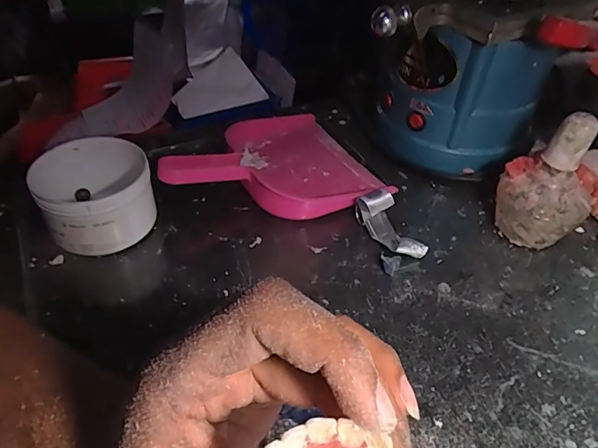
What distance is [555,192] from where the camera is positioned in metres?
0.383

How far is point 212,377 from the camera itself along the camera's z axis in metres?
0.138

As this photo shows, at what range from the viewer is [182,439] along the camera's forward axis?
143 mm

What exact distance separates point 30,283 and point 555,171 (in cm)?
44.2

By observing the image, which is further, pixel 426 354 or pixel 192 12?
pixel 192 12

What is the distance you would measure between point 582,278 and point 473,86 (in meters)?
0.195

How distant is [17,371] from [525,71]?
45.8 centimetres

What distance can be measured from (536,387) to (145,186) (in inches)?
12.96

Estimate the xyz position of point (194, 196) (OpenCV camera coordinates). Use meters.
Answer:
(-0.102, -0.026, 0.444)

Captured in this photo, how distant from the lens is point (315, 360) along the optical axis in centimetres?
12.3

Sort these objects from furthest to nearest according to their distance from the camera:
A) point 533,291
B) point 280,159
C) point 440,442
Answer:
1. point 280,159
2. point 533,291
3. point 440,442

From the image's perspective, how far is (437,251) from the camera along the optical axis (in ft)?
1.343

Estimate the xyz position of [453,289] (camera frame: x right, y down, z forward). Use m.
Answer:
(0.128, 0.054, 0.378)

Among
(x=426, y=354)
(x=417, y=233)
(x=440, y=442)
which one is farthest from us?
(x=417, y=233)

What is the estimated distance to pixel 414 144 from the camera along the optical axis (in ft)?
1.606

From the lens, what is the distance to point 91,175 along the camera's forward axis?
41.7 cm

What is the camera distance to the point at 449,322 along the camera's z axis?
354mm

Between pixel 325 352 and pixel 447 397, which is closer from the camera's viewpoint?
pixel 325 352

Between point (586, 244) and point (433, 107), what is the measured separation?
192 millimetres

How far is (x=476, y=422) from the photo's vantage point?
0.296 metres

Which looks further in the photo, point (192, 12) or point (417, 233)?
point (192, 12)

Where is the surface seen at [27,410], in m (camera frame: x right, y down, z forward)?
(-0.125, 0.086, 0.210)

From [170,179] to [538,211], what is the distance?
0.317m
